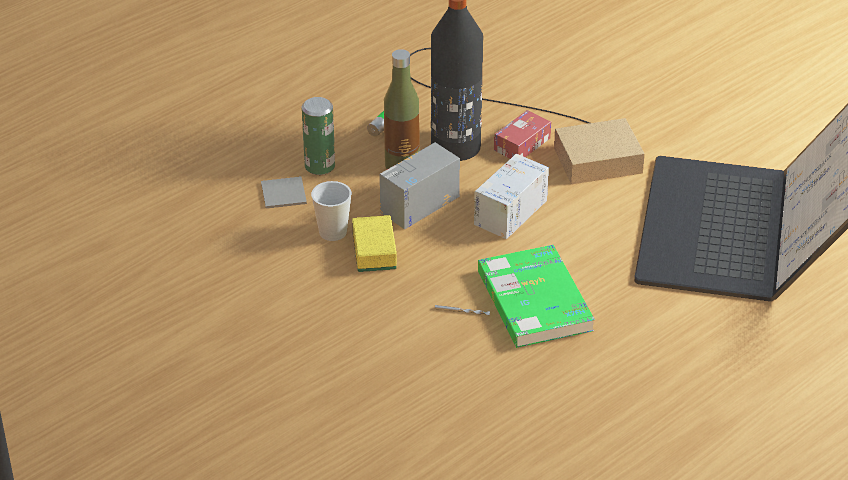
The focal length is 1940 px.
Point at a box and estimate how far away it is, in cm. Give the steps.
Position in the image: (598, 151)
Edge pixels: (558, 157), (639, 145)
Span in pixels = sqrt((639 - 558)^2 + (157 - 145)^2) = 82 px
Actual span: about 14.1 cm
Distance from the camera = focal length * actual span / span in pixels = 1940 * 14.1 / 82 = 333.6 cm
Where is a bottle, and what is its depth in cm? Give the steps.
Position in the image: (400, 112)
Edge pixels: (384, 109), (418, 109)
Span in pixels = 418 - 384 = 34 px
Actual span: about 5.7 cm
Distance from the camera = focal length * actual span / span in pixels = 1940 * 5.7 / 34 = 325.2 cm
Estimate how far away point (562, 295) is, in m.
3.074
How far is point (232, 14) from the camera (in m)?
3.726
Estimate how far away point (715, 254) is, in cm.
316.7
